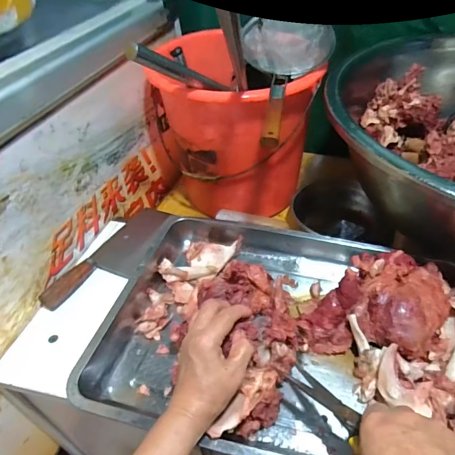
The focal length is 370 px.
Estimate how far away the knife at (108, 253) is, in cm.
66.0
